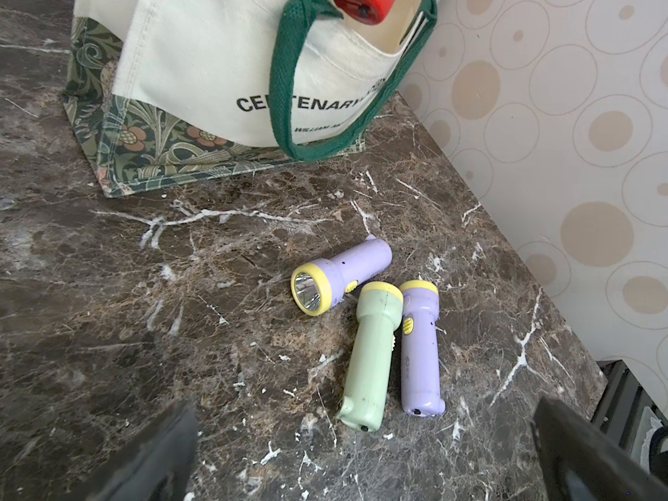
* **the lilac flashlight near (323, 279) left-right relation to gripper:** left
* **the tote bag near (225, 77) left-right relation to gripper:** left
* **the pale green flashlight near (380, 300) left-right relation to gripper:** right
* **the tote bag near (225, 77) forward distance from tips along the approach axis (millimetres):** 201
